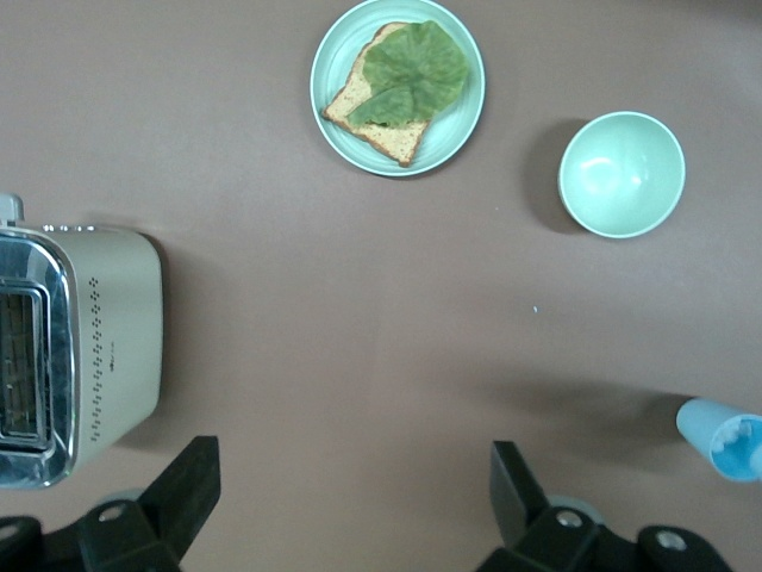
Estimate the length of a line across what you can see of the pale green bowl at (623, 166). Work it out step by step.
Physical size ≈ 13.7 cm
Opposite edges: (622, 112), (622, 237)
Size in pixels = 237 − 112 = 125 px
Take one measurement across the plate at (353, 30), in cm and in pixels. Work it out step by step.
Physical size ≈ 20.2 cm
Opposite edges: (310, 88), (485, 88)
Size in pixels = 485 − 310 = 175 px
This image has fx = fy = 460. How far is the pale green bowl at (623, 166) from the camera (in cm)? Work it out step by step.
Depth = focal length × physical size / size in pixels = 460 × 13.7 / 125 = 50.4 cm
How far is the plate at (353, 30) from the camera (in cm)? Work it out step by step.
Depth = focal length × physical size / size in pixels = 460 × 20.2 / 175 = 53.1 cm
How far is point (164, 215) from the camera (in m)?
0.580
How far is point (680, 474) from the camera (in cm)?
59.7
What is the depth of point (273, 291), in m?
0.588
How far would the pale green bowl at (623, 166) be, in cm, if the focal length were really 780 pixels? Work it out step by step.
Depth = focal length × physical size / size in pixels = 780 × 13.7 / 125 = 85.5 cm
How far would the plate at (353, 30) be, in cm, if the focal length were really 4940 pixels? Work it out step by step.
Depth = focal length × physical size / size in pixels = 4940 × 20.2 / 175 = 570.2 cm
